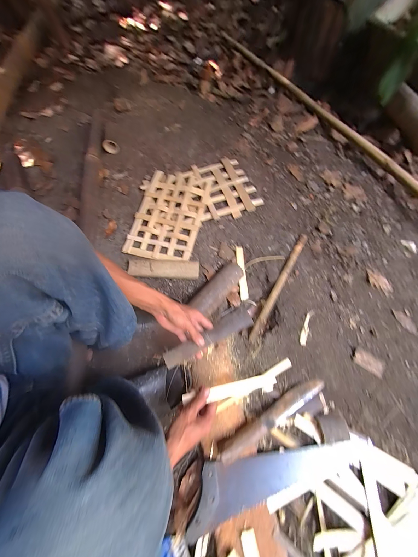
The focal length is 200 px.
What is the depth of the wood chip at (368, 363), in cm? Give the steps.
Edges: (353, 353), (384, 372)
Physical span ~ 9.4 cm
Span in pixels = sqrt((384 - 353)**2 + (372 - 353)**2) = 36 px
Depth = focal length * physical span / span in pixels = 200 * 9.4 / 36 = 52.2 cm
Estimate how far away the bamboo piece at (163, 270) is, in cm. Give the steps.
Edges: (127, 268), (199, 271)
Physical span ~ 23.2 cm
Span in pixels = sqrt((199 - 127)**2 + (271 - 268)**2) = 72 px
Depth = focal length * physical span / span in pixels = 200 * 23.2 / 72 = 64.4 cm
